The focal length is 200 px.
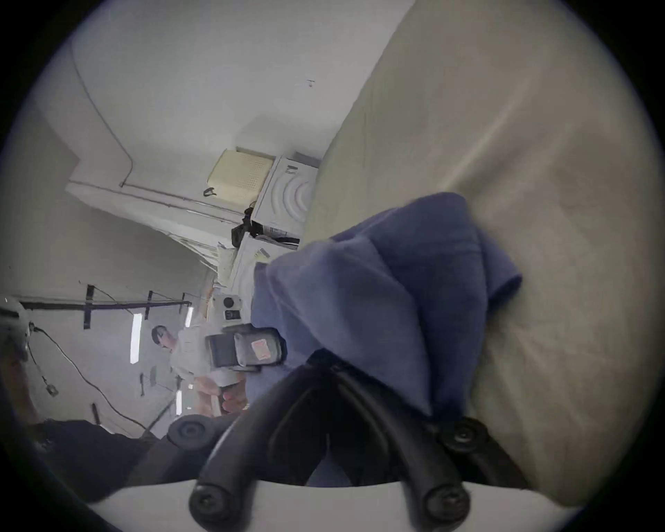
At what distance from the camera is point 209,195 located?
1408 mm

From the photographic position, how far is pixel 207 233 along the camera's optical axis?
1890 millimetres

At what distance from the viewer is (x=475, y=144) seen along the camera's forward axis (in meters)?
0.065

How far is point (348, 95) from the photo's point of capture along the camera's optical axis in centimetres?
80.0

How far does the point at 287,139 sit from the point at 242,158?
1.356 feet

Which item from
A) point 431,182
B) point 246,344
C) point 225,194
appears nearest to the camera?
point 431,182

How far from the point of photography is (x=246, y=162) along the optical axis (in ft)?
4.427

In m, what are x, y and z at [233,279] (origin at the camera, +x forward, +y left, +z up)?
(1.057, 0.575, -0.074)

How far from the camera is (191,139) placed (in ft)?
4.072

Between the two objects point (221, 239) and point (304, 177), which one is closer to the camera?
point (304, 177)

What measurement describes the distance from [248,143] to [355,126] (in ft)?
4.493

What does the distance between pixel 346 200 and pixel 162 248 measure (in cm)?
459.5

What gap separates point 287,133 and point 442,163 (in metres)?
1.466

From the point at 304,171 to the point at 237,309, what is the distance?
1.309m

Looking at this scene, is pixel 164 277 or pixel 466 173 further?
pixel 164 277

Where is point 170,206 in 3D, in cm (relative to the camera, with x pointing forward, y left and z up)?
(175.5, 192.1, 70.9)

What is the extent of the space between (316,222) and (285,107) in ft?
3.302

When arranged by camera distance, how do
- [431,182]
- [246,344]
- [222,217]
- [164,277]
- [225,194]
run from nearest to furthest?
[431,182], [246,344], [225,194], [222,217], [164,277]

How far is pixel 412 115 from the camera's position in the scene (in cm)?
12.9

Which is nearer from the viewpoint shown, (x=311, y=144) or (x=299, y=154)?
(x=311, y=144)

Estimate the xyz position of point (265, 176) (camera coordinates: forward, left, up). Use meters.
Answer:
(1.375, 0.519, 0.701)

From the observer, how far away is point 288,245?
1232 millimetres

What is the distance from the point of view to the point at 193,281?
3723 millimetres
